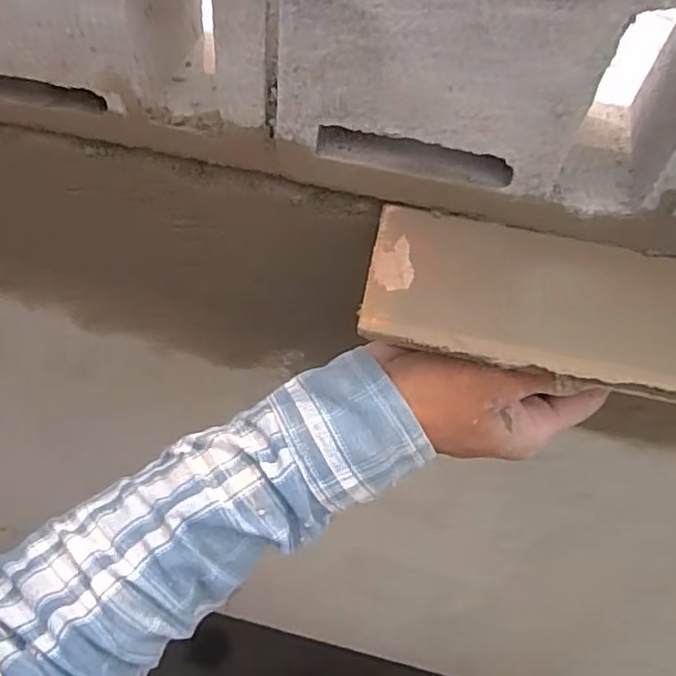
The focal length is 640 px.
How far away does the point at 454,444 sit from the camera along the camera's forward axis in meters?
0.306

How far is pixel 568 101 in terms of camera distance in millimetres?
280

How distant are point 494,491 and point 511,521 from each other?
0.225 ft

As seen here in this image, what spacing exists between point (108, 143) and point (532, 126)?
0.222 m

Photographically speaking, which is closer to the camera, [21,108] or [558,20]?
[558,20]

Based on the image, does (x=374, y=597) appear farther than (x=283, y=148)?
Yes

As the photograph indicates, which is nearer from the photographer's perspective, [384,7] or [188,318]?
[384,7]

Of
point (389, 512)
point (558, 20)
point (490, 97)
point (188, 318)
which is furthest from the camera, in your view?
point (389, 512)

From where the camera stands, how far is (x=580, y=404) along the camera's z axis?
0.334 metres

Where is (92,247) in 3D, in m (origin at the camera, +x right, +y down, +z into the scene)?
(-0.171, -0.062, 0.433)

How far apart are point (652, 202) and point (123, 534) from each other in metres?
0.299

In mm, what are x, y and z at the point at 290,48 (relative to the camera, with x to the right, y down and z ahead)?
(-22, -128, 282)

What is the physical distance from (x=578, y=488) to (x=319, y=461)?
34.9 cm

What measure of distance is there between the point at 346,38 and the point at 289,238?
127mm

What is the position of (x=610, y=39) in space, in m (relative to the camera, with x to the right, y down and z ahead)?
(0.105, -0.116, 0.256)

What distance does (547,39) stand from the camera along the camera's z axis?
25.9 centimetres

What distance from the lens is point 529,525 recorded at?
650 millimetres

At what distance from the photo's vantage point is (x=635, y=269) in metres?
0.331

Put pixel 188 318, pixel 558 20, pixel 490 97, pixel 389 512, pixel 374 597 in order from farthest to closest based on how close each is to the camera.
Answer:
pixel 374 597 → pixel 389 512 → pixel 188 318 → pixel 490 97 → pixel 558 20

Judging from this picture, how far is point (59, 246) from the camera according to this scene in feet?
1.442

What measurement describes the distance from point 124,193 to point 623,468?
42.2 centimetres

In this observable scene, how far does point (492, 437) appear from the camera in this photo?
0.999ft

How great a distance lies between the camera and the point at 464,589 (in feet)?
2.812
